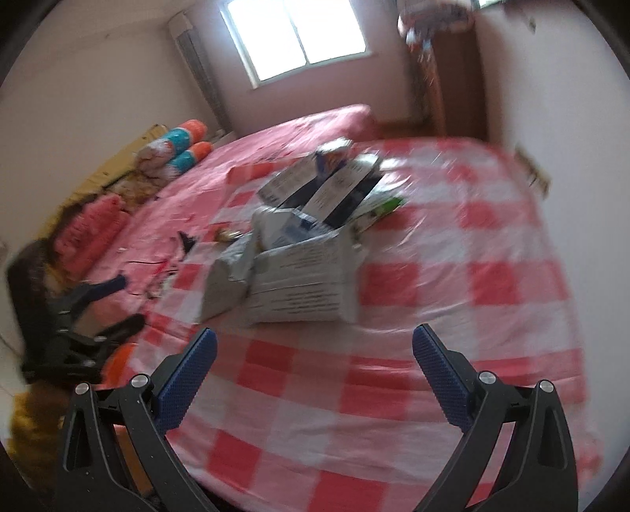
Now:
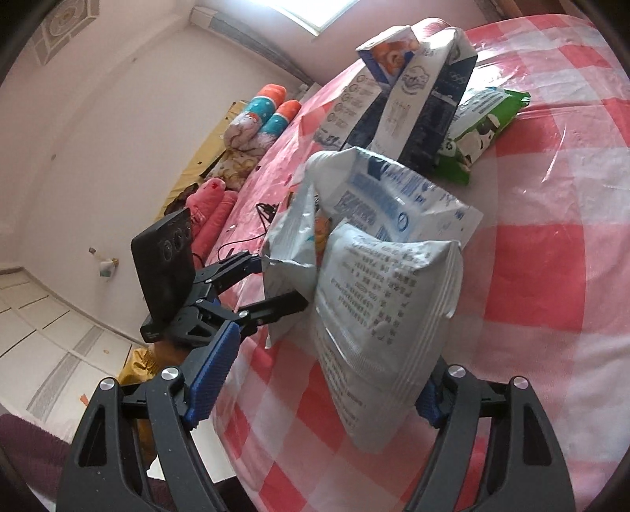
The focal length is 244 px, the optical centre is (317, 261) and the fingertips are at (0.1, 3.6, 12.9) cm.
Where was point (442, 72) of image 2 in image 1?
[360, 182]
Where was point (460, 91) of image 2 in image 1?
[367, 191]
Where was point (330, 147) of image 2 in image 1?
[269, 203]
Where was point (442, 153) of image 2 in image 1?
[346, 223]
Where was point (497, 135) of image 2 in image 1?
[379, 219]
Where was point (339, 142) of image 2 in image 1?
[278, 202]
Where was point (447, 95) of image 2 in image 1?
[359, 192]
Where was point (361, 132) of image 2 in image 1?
[294, 198]
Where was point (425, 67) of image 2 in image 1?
[351, 176]
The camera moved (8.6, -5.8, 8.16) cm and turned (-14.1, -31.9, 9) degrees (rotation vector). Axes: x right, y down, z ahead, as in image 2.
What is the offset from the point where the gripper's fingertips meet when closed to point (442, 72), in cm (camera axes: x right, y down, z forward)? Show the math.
Same point in image 1: (360, 182)
Lens distortion: too large to triangulate
Estimated depth: about 12.3 cm
Right of the camera: about 9.5 cm
Down from the camera: about -14.3 cm
Offset = (right, down, depth) - fingertips = (9.5, -14.3, 12.3) - (0.1, 3.6, 12.9) = (9.4, -17.9, -0.6) cm
Would closing now pinch that exact spot? no
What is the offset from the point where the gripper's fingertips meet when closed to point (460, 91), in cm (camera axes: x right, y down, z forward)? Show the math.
Same point in image 1: (367, 191)
Lens distortion: too large to triangulate
Estimated depth: about 12.6 cm
Right of the camera: about 10.8 cm
Down from the camera: about -12.8 cm
Offset = (right, down, depth) - fingertips = (10.8, -12.8, 12.6) - (0.1, 3.6, 12.9) = (10.7, -16.4, -0.3) cm
Would closing now pinch that exact spot? no
